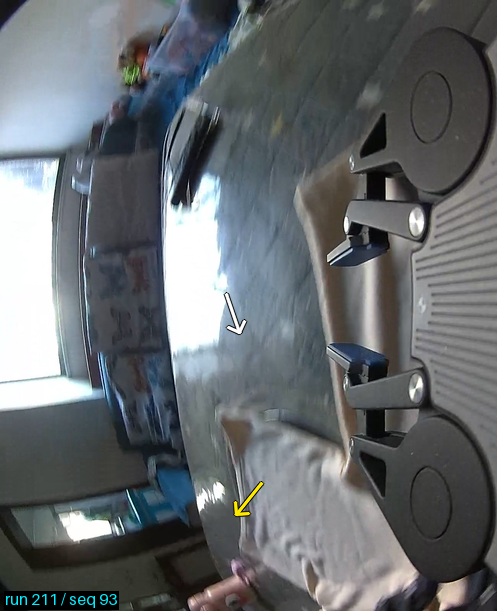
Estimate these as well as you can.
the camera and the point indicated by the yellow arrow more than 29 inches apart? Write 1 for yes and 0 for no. 0
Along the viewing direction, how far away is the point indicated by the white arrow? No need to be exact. 13 inches
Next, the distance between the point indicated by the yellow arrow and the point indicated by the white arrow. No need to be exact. 13 inches
